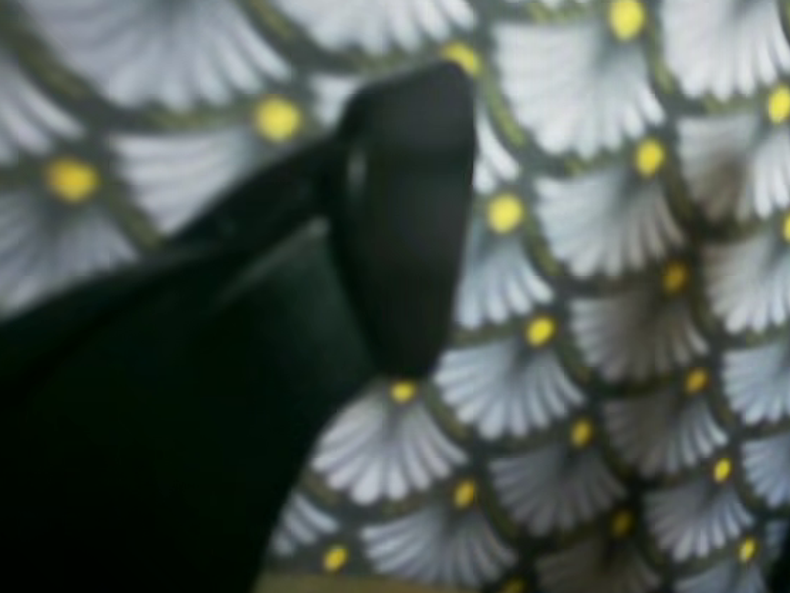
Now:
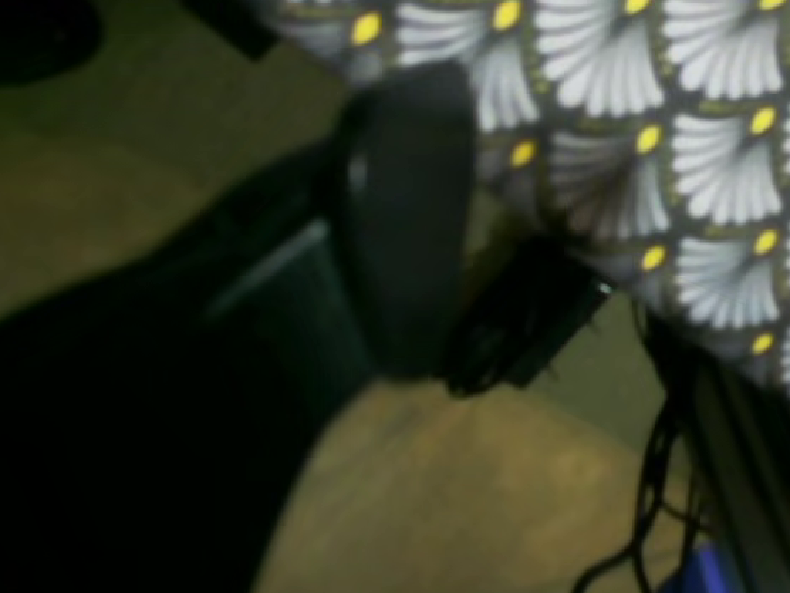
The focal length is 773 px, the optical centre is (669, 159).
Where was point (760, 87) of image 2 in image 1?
out of view
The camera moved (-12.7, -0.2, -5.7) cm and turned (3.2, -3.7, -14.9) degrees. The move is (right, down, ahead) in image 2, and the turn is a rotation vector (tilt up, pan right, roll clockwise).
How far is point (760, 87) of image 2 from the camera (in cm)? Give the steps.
Same point in image 1: out of view, so can't triangulate
Estimated depth ≈ 16.7 cm
